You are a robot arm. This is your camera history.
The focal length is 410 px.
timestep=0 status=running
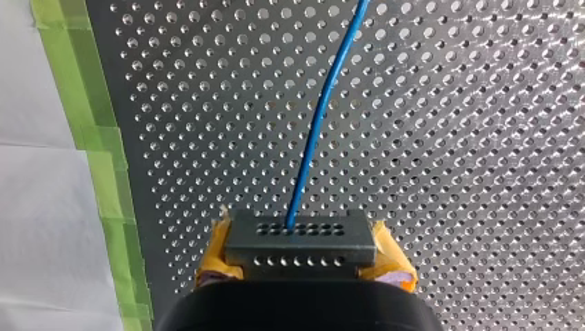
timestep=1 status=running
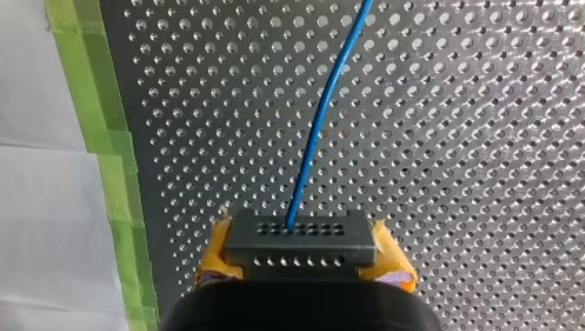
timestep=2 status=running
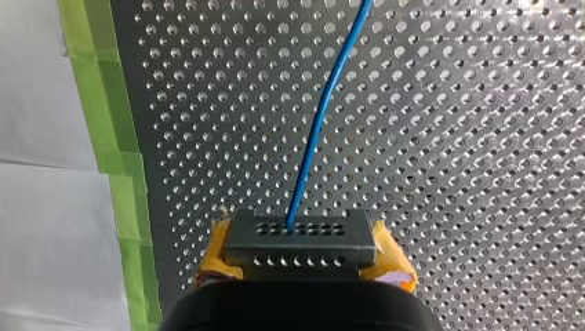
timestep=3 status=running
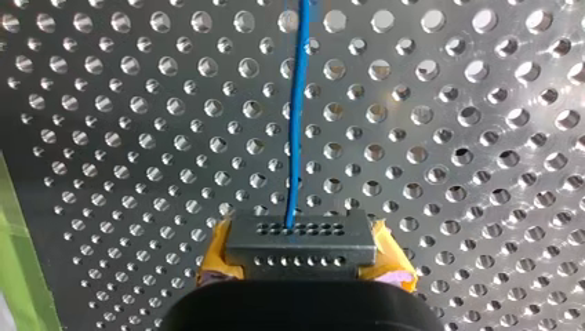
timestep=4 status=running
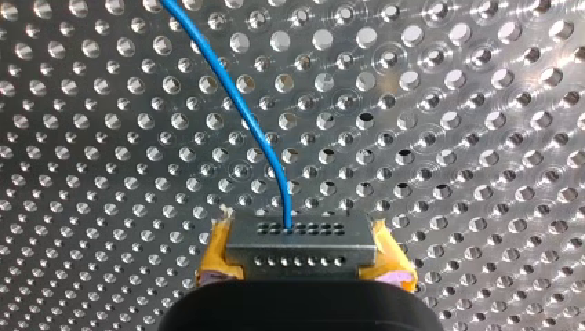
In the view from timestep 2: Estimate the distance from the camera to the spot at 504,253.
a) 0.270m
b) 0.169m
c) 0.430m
c
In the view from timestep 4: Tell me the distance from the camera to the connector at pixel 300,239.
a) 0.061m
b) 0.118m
b
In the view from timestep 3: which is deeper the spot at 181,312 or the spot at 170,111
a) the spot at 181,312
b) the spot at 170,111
b
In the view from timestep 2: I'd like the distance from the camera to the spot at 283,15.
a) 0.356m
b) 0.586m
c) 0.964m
a
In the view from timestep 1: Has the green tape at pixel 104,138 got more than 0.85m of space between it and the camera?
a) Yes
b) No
b
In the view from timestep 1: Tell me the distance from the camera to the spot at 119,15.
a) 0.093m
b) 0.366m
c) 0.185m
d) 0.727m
b
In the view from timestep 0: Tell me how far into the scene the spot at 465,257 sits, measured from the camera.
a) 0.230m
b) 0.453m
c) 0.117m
b
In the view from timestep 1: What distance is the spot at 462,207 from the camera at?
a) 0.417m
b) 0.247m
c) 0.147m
a
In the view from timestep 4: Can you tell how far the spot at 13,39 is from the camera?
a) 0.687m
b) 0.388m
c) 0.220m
c
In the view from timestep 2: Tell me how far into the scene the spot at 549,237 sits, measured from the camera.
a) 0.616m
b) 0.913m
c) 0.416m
c
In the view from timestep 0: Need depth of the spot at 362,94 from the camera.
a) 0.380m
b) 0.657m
a
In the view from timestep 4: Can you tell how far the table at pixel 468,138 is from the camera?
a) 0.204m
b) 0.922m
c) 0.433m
a
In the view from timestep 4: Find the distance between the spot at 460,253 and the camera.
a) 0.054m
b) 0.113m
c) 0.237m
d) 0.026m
c
